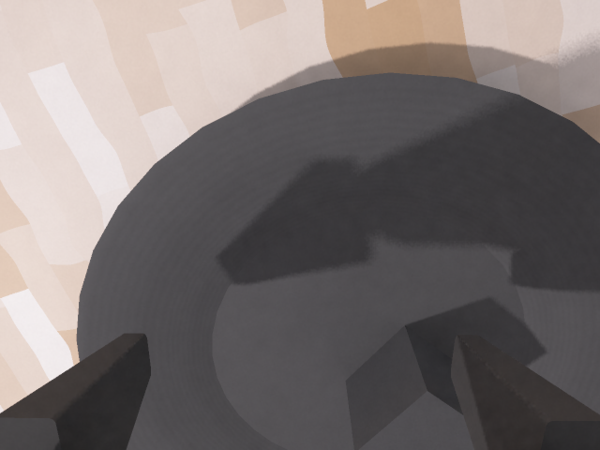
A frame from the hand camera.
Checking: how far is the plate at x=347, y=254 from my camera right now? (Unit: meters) 0.156 meters
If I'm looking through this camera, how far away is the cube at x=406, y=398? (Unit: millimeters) 143 millimeters
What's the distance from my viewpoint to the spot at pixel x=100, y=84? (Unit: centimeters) 13.8 centimeters
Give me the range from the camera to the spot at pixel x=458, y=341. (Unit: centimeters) 12.9 centimeters
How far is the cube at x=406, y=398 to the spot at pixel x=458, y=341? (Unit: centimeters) 2.8 centimeters
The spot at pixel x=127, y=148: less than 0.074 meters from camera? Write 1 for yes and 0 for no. 0
